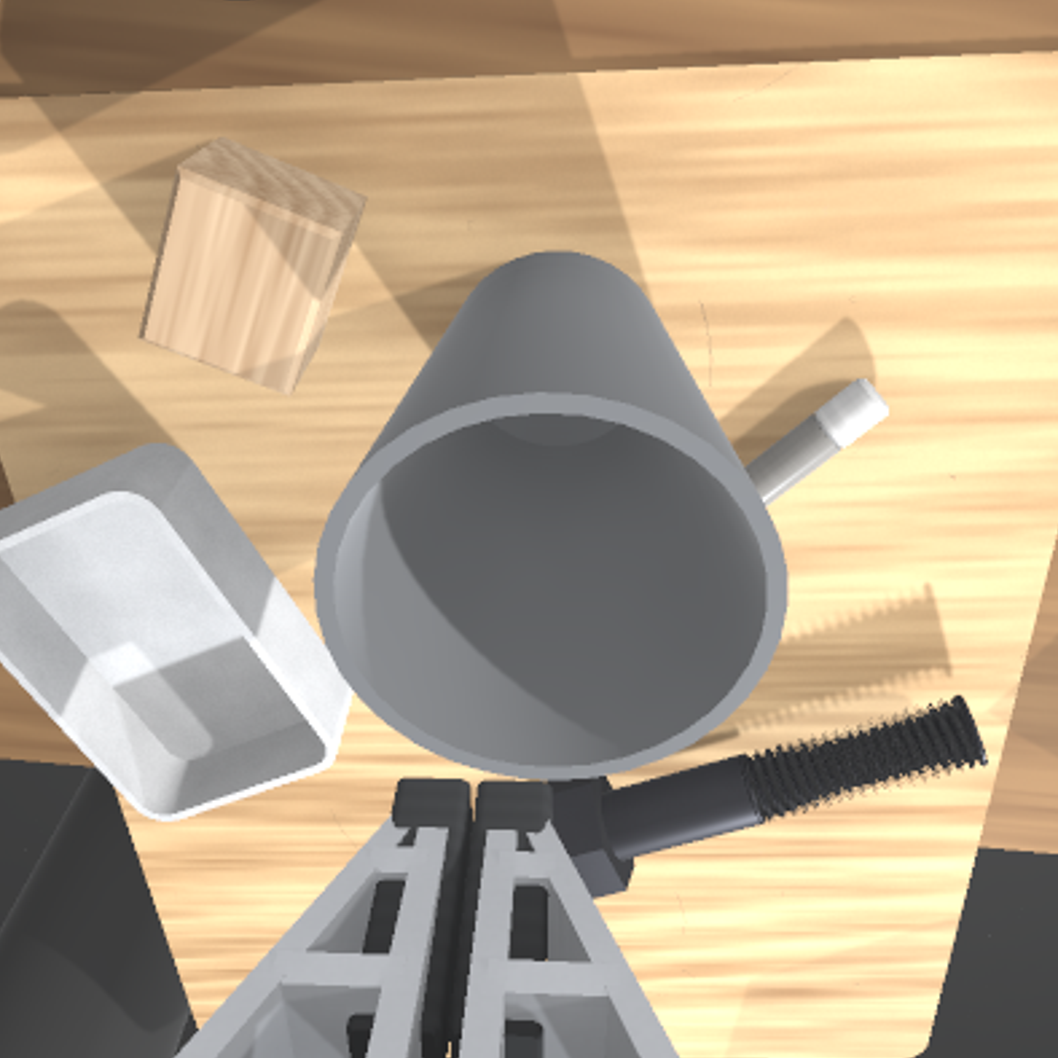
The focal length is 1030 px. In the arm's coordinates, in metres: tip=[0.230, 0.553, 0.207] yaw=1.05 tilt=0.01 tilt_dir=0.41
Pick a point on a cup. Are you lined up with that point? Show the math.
Cup: at (551, 541)
Going straight down, the gripper lands at: (521, 374)
Offset right in the picture ≈ 0.008 m
Offset up in the picture ≈ -0.023 m
Picture right, in the arm's axes = (cos(yaw), sin(yaw)) = (cos(1.05), sin(1.05)) = (0.498, 0.867)
Picture up, in the arm's axes = (-sin(yaw), cos(yaw)) = (-0.867, 0.498)
Move = offset right × picture right + offset up × picture up = 0.008 × (0.498, 0.867) + (-0.023) × (-0.867, 0.498) = (0.024, -0.005) m
Goal = tip + move = (0.230, 0.553) + (0.024, -0.005) = (0.254, 0.548) m
Length of the move = √(0.024² + (-0.005)²) = 0.025 m
Lined up (within 0.02 m)? 0.025 ≥ 0.02, so no
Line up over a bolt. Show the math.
Bolt: at (747, 790)
Going straight down, the gripper lands at: (521, 374)
Offset right in the picture ≈ 0.062 m
Offset up in the picture ≈ -0.112 m
Picture right, in the arm's axes = (cos(yaw), sin(yaw)) = (cos(1.05), sin(1.05)) = (0.498, 0.867)
Picture up, in the arm's axes = (-sin(yaw), cos(yaw)) = (-0.867, 0.498)
Move = offset right × picture right + offset up × picture up = 0.062 × (0.498, 0.867) + (-0.112) × (-0.867, 0.498) = (0.128, -0.002) m
Goal = tip + move = (0.230, 0.553) + (0.128, -0.002) = (0.358, 0.551) m
Length of the move = √(0.128² + (-0.002)²) = 0.128 m
Lined up before moving (within 0.02 m)? 0.128 ≥ 0.02, so no
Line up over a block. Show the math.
Block: at (248, 264)
Going straight down, the gripper lands at: (521, 374)
Offset right in the picture ≈ -0.051 m
Offset up in the picture ≈ 0.033 m
Picture right, in the arm's axes = (cos(yaw), sin(yaw)) = (cos(1.05), sin(1.05)) = (0.498, 0.867)
Picture up, in the arm's axes = (-sin(yaw), cos(yaw)) = (-0.867, 0.498)
Move = offset right × picture right + offset up × picture up = -0.051 × (0.498, 0.867) + 0.033 × (-0.867, 0.498) = (-0.054, -0.028) m
Goal = tip + move = (0.230, 0.553) + (-0.054, -0.028) = (0.176, 0.525) m
Length of the move = √((-0.054)² + (-0.028)²) = 0.061 m
Lined up before moving (within 0.02 m)? 0.061 ≥ 0.02, so no
